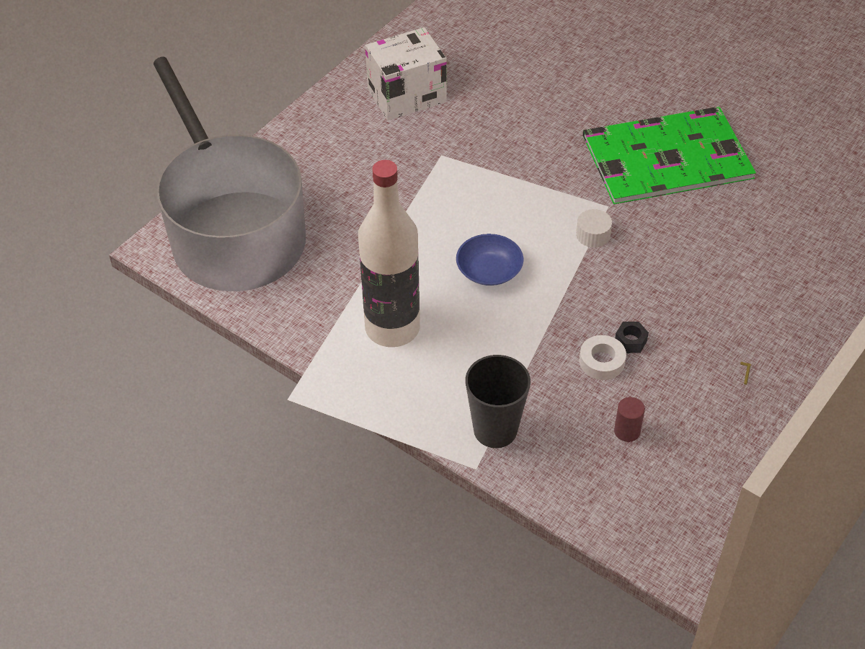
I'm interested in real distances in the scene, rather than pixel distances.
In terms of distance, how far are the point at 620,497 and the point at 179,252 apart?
696 mm

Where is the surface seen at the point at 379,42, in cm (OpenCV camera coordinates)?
(-8.2, -43.6, 211.3)

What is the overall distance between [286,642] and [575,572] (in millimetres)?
544

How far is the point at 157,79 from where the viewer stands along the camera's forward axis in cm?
339.5

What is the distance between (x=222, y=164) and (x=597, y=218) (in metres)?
0.550

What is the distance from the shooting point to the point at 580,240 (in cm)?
196.7

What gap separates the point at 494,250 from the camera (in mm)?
1952

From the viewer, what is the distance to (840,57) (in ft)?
7.293

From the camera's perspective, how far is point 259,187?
79.64 inches

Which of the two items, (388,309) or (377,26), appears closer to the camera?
(388,309)

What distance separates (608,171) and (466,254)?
273mm

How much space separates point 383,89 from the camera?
6.878 feet

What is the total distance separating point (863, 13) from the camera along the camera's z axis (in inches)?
90.28

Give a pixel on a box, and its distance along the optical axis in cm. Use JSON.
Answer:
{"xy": [406, 73], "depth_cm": 207.8}

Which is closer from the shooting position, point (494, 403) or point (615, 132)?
point (494, 403)

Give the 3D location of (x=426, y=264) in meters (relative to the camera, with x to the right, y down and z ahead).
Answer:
(-0.009, -0.086, 1.947)

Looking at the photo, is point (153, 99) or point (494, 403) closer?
point (494, 403)

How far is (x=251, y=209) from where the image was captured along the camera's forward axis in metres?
2.013
